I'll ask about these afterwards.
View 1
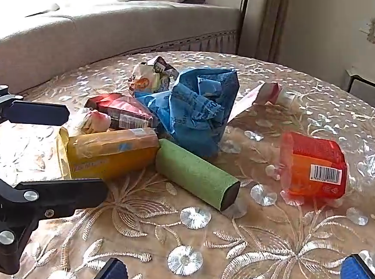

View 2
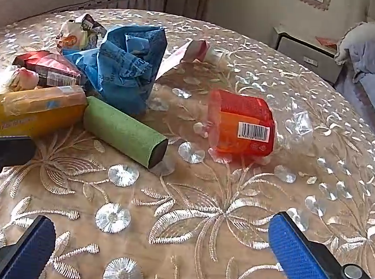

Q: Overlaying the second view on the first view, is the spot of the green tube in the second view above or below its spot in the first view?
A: above
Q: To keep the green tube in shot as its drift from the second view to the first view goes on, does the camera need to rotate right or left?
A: right
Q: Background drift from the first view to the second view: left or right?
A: left
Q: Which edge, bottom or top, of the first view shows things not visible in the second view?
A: top
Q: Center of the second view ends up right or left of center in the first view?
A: right
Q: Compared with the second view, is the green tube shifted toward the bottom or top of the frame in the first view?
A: bottom
